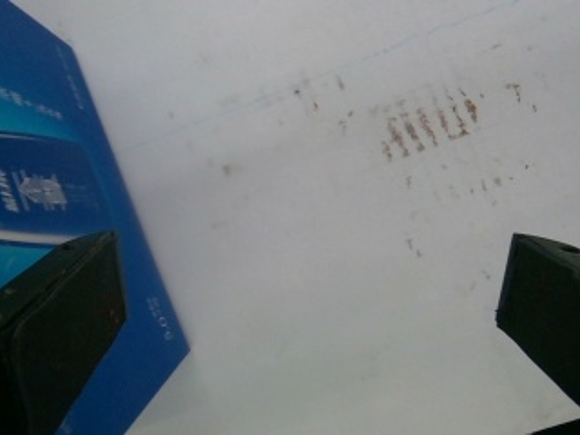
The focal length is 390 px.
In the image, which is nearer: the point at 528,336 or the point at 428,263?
the point at 528,336

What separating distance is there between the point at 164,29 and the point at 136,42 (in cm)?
2.2

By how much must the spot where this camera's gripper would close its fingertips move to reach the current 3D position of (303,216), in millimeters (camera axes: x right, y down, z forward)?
(6, -8, 176)

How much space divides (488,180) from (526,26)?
11.1 cm

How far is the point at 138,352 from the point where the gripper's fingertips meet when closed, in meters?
0.157

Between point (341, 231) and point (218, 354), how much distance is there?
5.15 inches

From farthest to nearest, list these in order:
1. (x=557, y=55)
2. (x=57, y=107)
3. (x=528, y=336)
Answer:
(x=557, y=55)
(x=57, y=107)
(x=528, y=336)

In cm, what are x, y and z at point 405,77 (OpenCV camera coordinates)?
(8.2, -10.0, 28.5)

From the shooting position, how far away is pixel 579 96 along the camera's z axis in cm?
28.5

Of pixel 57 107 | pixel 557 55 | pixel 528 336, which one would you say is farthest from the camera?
pixel 557 55

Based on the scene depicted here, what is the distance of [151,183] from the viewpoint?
29.0 centimetres

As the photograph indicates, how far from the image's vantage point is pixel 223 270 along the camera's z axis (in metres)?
0.292

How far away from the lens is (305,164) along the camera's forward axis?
0.944 feet

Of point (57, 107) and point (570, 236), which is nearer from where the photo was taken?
point (57, 107)

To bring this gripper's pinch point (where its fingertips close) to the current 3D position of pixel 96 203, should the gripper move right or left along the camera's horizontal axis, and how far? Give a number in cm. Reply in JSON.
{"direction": "left", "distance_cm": 12.2}

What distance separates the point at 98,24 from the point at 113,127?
0.078m

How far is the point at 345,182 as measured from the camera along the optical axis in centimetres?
28.8

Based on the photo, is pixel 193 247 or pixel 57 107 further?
pixel 193 247

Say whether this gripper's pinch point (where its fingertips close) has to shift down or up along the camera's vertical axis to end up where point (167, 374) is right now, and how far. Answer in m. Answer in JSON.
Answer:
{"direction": "down", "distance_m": 0.093}

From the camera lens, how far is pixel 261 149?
11.33 inches

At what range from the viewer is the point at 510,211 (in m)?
0.288

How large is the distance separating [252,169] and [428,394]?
0.691 ft

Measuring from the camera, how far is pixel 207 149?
288 millimetres

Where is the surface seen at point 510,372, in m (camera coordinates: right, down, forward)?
(0.160, 0.113, 0.293)

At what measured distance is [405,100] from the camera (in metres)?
0.286

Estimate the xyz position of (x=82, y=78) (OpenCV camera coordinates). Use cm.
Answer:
(-15.3, -10.2, 28.1)

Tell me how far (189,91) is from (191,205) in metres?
0.084
